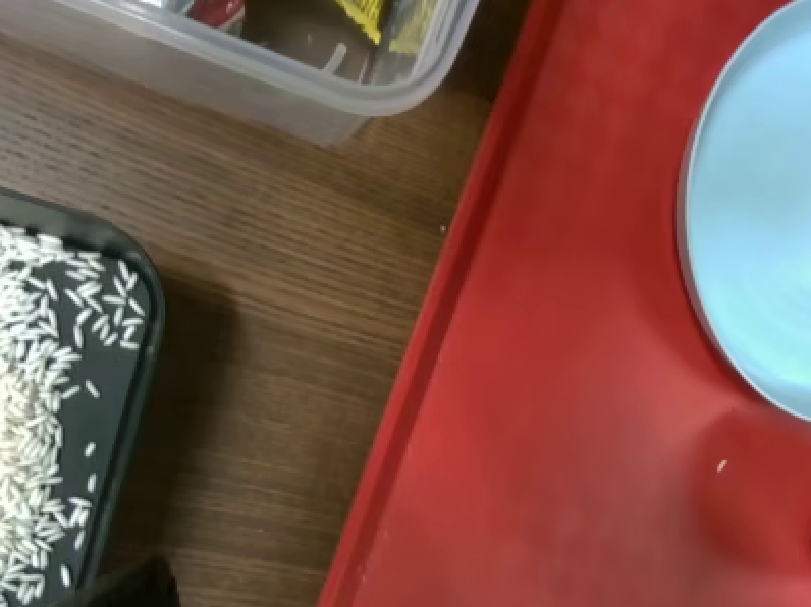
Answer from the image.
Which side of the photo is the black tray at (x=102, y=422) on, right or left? Left
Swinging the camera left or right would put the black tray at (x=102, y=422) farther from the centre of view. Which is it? Right
